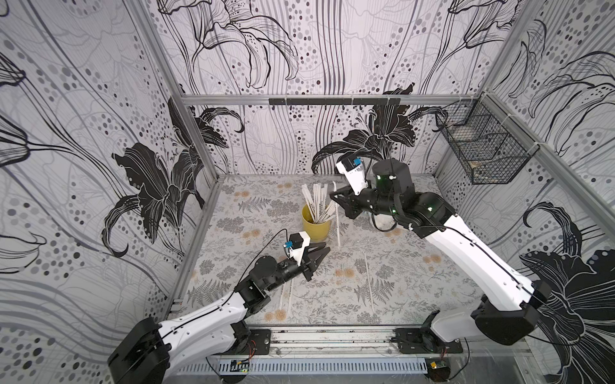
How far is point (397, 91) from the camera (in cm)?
93.9
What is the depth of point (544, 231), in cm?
69.3
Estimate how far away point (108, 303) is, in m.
0.65
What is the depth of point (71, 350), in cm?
55.1
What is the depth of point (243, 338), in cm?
66.0
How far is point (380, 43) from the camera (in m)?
0.81
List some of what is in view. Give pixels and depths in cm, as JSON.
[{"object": "aluminium frame post", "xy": [139, 10], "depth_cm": 70.1}, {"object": "horizontal aluminium back bar", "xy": [329, 99], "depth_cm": 95.1}, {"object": "white slotted cable duct", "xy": [383, 366], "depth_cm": 71.2}, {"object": "black wire basket", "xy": [487, 141], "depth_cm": 91.1}, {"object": "black hook rail", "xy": [271, 101], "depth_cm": 92.1}, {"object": "aluminium base rail", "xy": [283, 341], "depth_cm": 76.5}]
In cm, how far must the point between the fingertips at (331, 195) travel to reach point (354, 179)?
11.4
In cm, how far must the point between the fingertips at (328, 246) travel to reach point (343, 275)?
26.2
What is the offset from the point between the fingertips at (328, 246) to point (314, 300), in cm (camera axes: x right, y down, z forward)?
-4.2, 22.4, 14.5
